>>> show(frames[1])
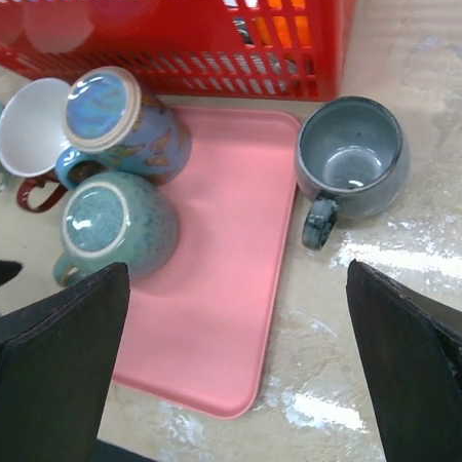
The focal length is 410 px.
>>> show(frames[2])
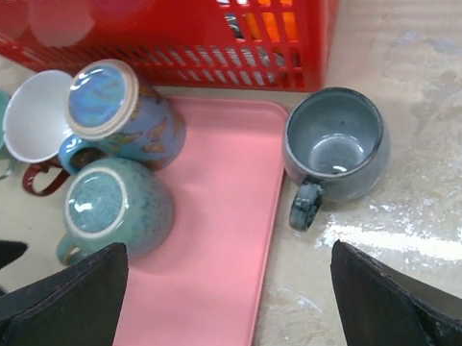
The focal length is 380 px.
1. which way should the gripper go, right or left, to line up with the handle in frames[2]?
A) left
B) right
B)
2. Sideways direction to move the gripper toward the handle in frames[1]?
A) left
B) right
B)
